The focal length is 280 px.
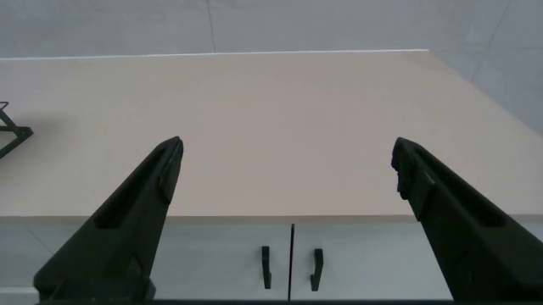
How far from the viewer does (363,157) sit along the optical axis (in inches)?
16.54

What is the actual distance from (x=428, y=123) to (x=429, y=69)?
222 mm

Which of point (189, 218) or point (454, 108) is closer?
point (189, 218)

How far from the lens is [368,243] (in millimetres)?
396

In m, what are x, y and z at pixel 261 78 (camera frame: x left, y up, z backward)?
(0.018, 0.159, -0.600)

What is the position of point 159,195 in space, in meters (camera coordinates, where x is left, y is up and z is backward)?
(0.039, -0.015, -0.096)

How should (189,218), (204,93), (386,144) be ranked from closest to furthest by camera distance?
(189,218), (386,144), (204,93)

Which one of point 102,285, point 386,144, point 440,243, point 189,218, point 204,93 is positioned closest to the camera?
point 102,285

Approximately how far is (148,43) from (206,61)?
0.259 meters

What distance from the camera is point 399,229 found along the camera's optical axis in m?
0.366

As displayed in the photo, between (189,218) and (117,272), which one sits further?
(189,218)

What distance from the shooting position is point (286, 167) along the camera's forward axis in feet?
1.333

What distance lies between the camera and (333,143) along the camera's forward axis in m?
0.443

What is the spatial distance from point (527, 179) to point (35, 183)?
69.3 cm

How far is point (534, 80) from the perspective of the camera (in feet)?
2.909

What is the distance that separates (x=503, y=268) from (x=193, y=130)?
448mm

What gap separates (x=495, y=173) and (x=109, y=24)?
936mm

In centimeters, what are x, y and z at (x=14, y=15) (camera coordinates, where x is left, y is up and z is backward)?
(68.9, 36.9, -74.7)

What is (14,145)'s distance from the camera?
44.7 centimetres

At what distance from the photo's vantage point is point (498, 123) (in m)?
0.482

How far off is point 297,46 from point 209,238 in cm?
61.5

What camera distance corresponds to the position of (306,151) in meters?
0.430
